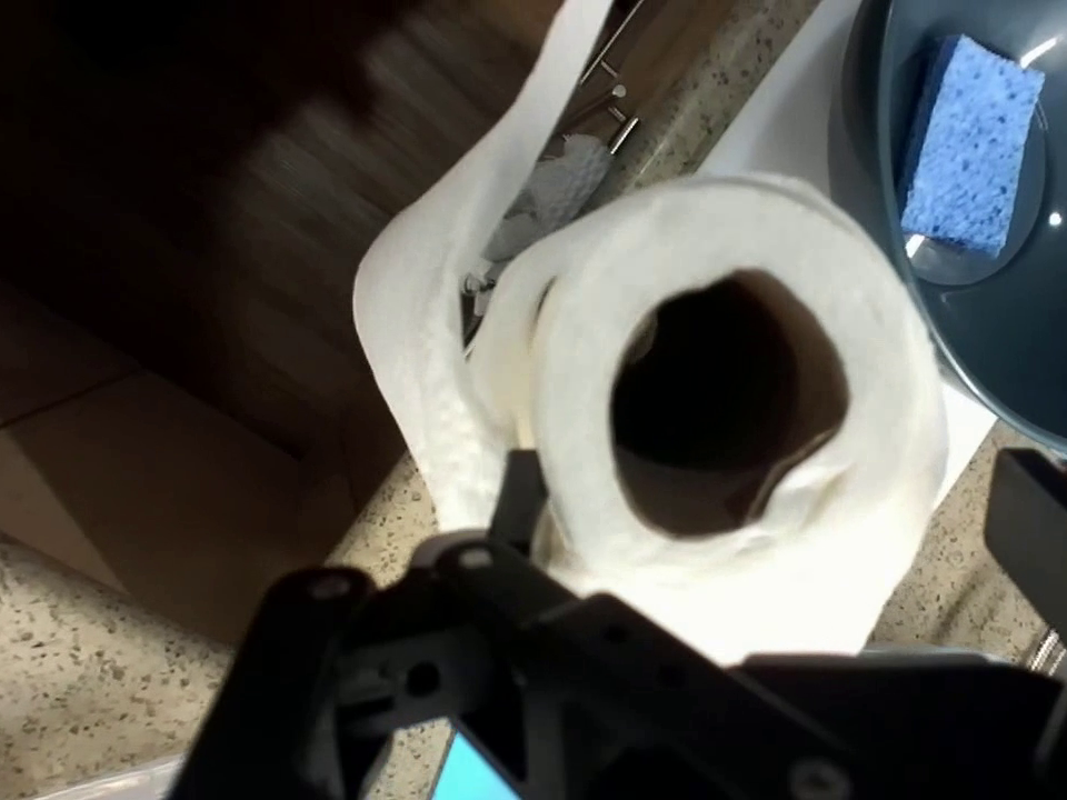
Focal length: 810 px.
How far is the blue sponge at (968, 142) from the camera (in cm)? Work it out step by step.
Actual size ≈ 10.3 cm
Edges: (945, 242), (990, 52)
Size in pixels = √((990 - 945)² + (242 - 52)²) = 195 px
Depth = focal length · actual size / size in pixels = 810 · 10.3 / 195 = 42.8 cm
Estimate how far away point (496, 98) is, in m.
1.201
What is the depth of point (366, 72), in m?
1.134
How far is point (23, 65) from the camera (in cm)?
98.8
